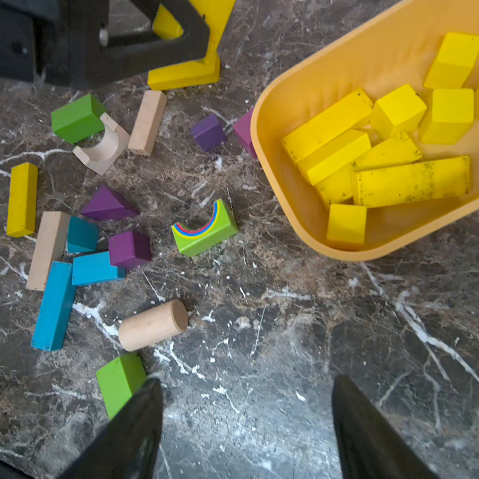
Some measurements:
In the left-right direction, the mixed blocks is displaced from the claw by 16.9cm to the left.
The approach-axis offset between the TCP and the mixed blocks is 18.7cm.
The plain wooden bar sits 32.8cm from the gripper's fingertips.
